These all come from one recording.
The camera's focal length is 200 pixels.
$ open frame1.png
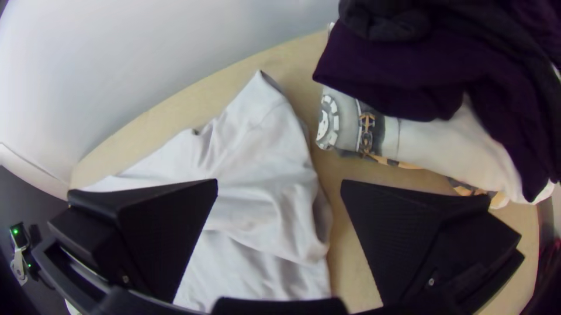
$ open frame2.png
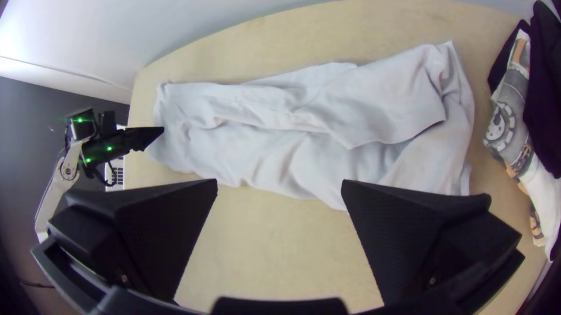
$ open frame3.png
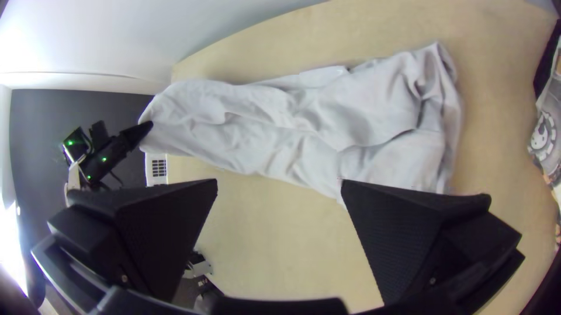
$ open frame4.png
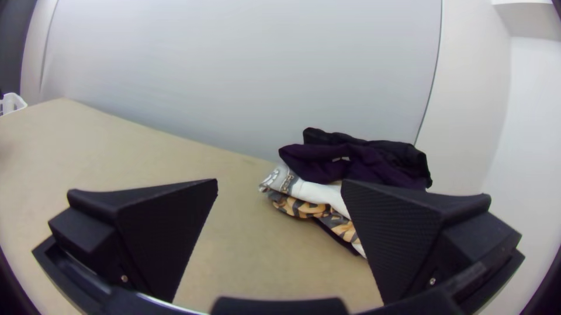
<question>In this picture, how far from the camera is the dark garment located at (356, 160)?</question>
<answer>292mm</answer>
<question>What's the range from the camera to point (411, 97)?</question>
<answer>621mm</answer>
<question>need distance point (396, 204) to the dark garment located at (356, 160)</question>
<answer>244mm</answer>
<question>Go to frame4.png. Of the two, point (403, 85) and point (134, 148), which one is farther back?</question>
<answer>Point (403, 85)</answer>
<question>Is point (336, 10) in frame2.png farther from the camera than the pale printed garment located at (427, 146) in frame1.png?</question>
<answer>Yes</answer>
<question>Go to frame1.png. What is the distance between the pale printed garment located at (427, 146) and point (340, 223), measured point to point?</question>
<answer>111mm</answer>
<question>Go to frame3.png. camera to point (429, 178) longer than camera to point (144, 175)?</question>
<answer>No</answer>
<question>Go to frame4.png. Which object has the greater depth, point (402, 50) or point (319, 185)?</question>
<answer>Point (402, 50)</answer>
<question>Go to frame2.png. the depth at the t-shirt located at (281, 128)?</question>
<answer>263mm</answer>
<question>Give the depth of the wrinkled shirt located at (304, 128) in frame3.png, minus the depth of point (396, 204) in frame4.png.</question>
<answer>222mm</answer>
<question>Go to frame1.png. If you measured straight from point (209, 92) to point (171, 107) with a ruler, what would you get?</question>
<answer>97mm</answer>
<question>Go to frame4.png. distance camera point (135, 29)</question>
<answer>475mm</answer>
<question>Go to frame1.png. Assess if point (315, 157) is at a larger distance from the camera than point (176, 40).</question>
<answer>No</answer>
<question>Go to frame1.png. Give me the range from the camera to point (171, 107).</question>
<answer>350mm</answer>
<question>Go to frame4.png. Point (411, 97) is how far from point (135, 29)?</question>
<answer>1008mm</answer>
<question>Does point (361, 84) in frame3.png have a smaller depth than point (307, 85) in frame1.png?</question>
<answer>Yes</answer>
